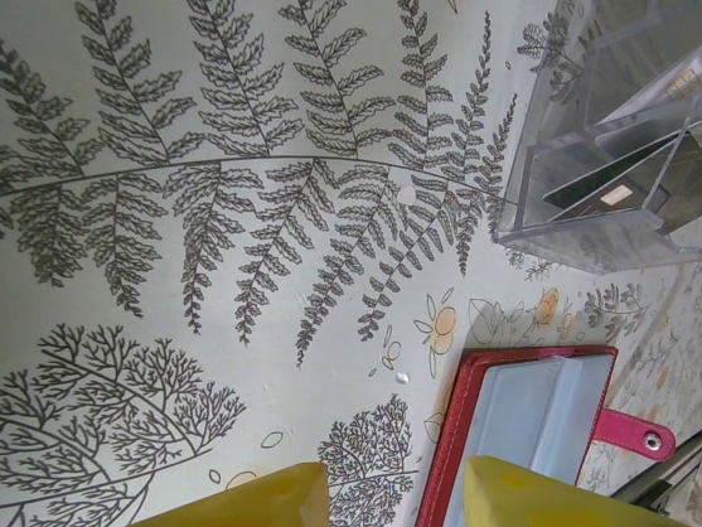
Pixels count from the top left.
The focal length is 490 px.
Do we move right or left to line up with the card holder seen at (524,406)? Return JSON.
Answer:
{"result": "right"}
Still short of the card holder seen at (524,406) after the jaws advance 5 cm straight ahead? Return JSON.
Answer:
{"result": true}
